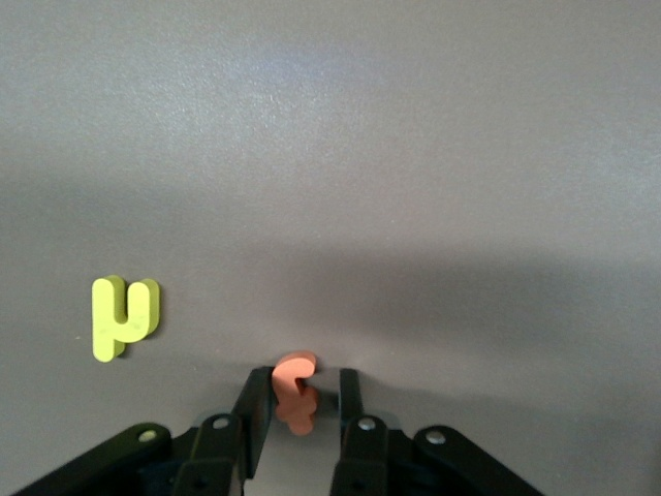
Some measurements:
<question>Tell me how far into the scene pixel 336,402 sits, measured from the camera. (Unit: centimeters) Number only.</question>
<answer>16</answer>
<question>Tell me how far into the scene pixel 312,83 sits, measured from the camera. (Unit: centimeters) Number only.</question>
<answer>14</answer>
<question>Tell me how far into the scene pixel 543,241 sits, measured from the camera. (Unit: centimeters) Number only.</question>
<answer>15</answer>
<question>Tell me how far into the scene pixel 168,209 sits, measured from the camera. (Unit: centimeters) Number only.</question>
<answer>15</answer>
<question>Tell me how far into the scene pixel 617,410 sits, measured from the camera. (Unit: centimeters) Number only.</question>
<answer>15</answer>
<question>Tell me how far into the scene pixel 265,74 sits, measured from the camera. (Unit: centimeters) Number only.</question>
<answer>15</answer>
